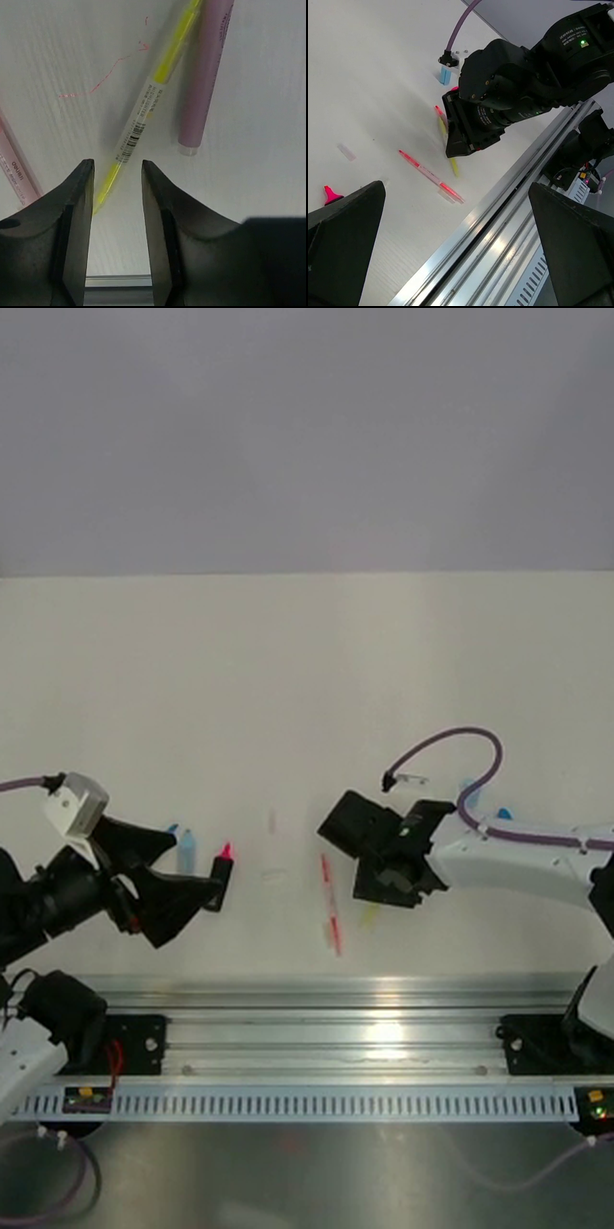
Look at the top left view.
### How far does the yellow pen @ x=161, y=76 sit to either side of the jaws in mm?
right 20 mm

### Robot self-check: advance 10 mm in gripper direction; still short of the yellow pen @ x=161, y=76? Return a boolean.
true

### left or right of the jaws: the purplish pen @ x=209, y=56
right

### How far in front of the tool tip does the purplish pen @ x=209, y=56 sit along the approach axis, ignoring sideways offset in mm?
26 mm

